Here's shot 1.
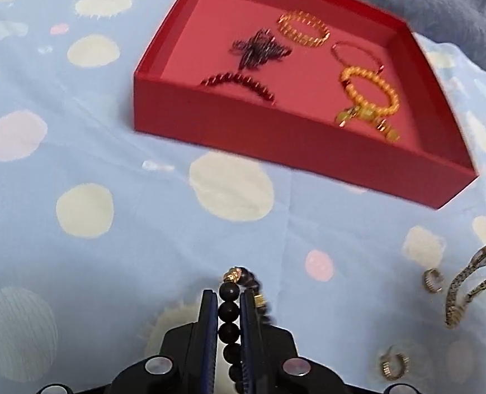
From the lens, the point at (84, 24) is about 26.8 centimeters away.
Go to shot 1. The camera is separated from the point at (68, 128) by 20.2 centimeters.
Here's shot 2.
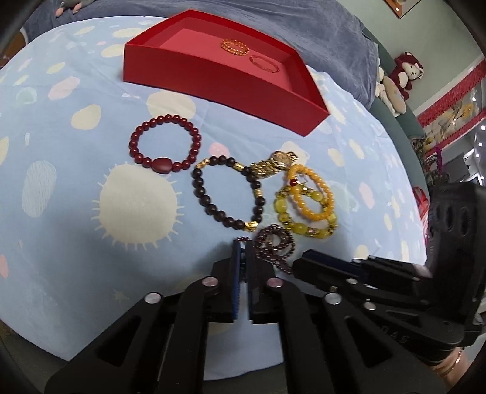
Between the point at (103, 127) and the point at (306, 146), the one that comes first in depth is the point at (103, 127).
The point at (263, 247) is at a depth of 14.4 centimeters.
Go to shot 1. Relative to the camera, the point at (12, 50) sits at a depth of 23.1 centimeters.
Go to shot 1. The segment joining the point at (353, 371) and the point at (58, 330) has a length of 15.6 centimeters.
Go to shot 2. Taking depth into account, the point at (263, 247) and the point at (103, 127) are 17.3 centimeters apart.
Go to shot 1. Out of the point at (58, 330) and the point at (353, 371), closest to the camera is the point at (58, 330).
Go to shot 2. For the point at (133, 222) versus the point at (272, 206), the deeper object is the point at (272, 206).
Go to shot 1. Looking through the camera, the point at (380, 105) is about 30.1 centimeters away.
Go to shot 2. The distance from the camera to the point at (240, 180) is 16.2 centimeters.
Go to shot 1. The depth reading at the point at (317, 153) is 21.3 centimeters.
